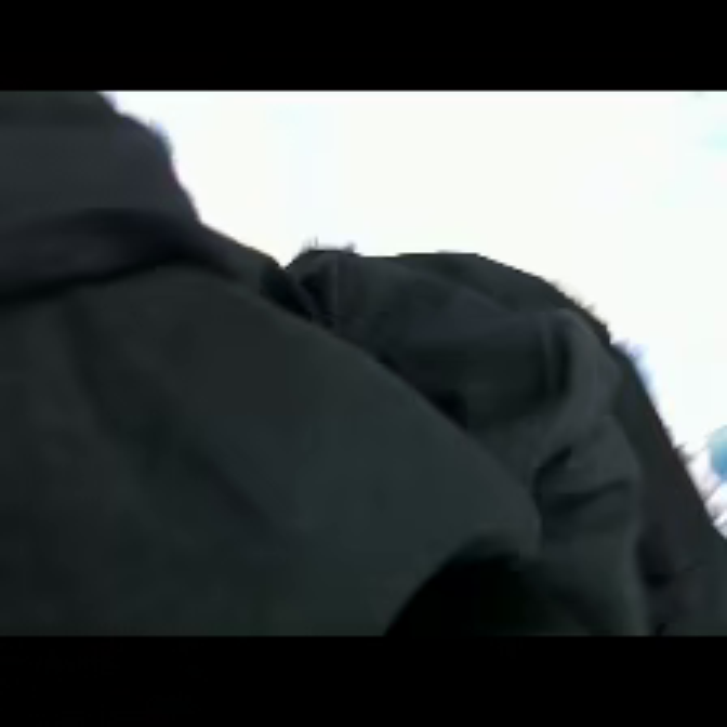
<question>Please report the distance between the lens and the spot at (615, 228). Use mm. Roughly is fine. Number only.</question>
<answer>537</answer>
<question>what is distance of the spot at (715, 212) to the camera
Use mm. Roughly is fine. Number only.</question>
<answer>547</answer>
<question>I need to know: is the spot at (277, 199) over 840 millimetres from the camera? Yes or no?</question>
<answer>no</answer>
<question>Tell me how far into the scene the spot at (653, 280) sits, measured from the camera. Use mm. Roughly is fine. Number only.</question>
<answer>532</answer>
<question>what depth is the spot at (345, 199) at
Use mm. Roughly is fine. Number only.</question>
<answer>526</answer>
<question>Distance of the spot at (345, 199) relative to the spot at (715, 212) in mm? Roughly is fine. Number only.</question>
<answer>261</answer>
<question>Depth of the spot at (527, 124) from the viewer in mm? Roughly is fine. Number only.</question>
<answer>551</answer>
